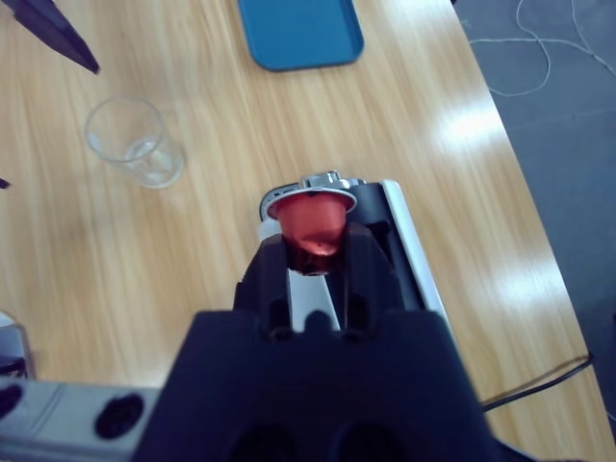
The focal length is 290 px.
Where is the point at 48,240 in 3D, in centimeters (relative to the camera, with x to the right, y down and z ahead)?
(-31.0, -0.5, 32.6)

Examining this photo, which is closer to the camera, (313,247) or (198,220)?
(313,247)

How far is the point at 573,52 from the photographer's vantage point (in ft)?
5.029

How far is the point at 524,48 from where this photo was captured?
4.825 ft

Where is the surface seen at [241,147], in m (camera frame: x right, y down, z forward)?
(-0.099, -0.129, 0.380)

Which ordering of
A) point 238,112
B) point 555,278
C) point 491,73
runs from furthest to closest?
point 491,73
point 555,278
point 238,112

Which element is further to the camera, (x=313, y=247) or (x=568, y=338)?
(x=568, y=338)

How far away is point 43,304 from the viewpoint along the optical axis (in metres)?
0.315

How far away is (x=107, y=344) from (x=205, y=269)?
13.2cm

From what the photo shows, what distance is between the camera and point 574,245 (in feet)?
4.374

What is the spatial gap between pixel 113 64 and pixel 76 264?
26.4 centimetres

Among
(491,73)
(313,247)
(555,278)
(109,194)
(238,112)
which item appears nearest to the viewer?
(313,247)

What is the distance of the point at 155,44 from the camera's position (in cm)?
38.3

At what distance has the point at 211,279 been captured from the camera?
1.143 ft

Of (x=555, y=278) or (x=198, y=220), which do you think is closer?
(x=198, y=220)

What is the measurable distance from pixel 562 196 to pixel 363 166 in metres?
1.485

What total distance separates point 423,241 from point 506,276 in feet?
0.447

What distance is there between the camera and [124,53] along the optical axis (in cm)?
37.4

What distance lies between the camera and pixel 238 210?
0.367 metres

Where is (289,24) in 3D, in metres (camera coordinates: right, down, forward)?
(-0.039, -0.322, 0.415)

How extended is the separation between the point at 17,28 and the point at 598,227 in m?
2.073

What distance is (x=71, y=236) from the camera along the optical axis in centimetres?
33.0

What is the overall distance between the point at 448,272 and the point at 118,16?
1.890 ft
